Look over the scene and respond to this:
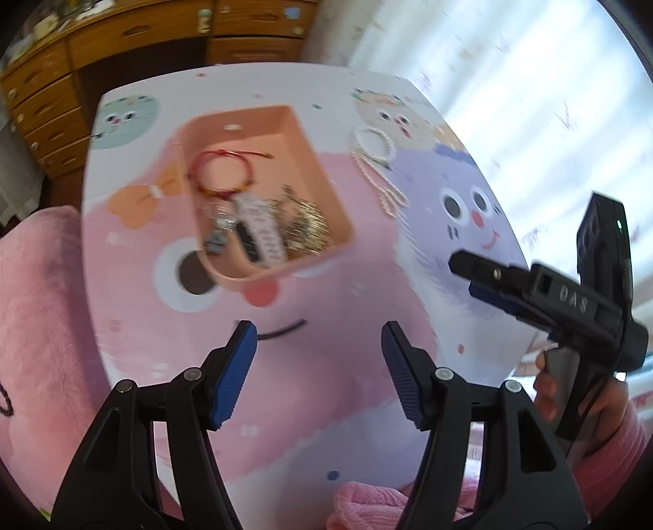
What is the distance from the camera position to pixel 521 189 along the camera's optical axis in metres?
0.377

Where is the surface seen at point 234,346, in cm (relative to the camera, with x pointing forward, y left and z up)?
(9.1, 3.4, -3.6)

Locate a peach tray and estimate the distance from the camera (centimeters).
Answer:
(310, 159), 24.6 centimeters

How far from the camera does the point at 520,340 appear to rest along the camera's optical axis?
0.327 meters

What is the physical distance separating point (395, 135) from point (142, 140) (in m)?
0.379

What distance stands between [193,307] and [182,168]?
123 millimetres

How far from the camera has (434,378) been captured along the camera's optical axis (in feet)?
0.229

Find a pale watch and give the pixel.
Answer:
(261, 232)

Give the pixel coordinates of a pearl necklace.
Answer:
[378, 167]

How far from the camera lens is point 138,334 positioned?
171mm

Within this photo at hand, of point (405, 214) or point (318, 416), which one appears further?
point (405, 214)

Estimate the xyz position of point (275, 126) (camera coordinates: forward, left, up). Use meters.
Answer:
(0.272, 0.055, 0.157)

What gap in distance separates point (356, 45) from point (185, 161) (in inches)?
23.47

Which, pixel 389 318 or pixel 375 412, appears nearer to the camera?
pixel 375 412

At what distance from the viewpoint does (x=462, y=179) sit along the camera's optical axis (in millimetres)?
400

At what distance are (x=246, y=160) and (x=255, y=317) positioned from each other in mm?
168

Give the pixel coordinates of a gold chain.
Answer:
[308,226]

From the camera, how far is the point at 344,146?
321mm

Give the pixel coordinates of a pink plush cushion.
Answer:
(37, 326)

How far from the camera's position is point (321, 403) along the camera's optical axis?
0.204 m

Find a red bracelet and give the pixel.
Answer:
(220, 173)

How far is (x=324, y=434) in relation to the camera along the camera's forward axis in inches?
7.58

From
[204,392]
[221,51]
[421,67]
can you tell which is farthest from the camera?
[221,51]
